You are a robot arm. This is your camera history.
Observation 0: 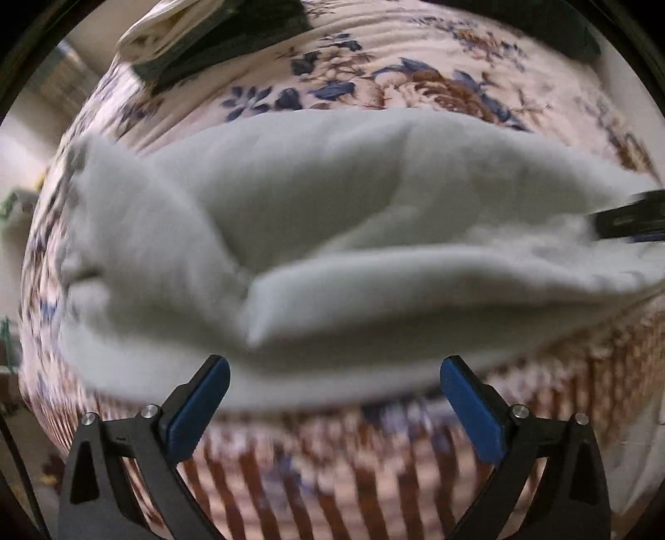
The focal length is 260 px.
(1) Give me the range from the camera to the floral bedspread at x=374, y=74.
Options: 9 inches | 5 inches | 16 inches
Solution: 9 inches
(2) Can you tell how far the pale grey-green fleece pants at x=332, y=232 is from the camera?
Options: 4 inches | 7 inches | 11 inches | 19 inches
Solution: 7 inches
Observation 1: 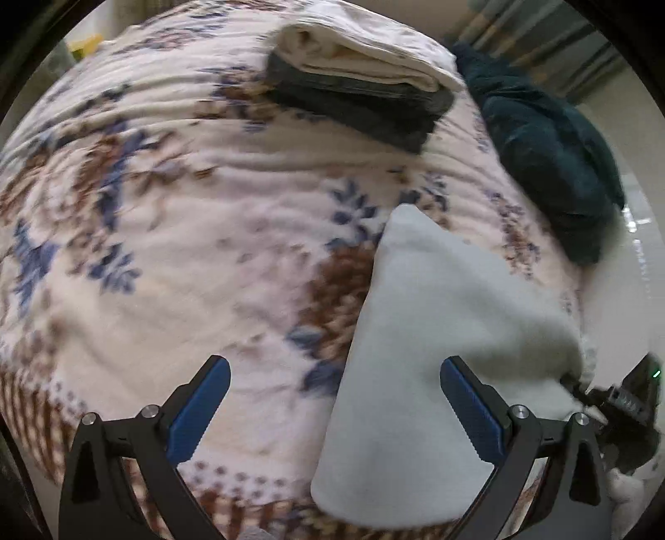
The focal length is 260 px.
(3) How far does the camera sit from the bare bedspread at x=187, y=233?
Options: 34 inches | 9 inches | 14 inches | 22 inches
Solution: 9 inches
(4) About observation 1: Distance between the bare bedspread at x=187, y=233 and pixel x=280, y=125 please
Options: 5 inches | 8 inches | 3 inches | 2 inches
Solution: 8 inches
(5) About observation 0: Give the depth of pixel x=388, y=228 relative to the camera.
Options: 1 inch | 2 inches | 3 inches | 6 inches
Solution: 6 inches
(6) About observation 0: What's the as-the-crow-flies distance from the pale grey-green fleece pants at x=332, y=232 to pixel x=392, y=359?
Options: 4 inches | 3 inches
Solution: 4 inches
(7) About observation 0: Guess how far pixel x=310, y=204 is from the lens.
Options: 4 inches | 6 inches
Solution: 6 inches
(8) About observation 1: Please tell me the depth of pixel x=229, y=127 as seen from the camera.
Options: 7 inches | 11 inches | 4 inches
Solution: 11 inches
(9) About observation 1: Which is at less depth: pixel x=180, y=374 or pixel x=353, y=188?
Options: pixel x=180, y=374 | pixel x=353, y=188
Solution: pixel x=180, y=374
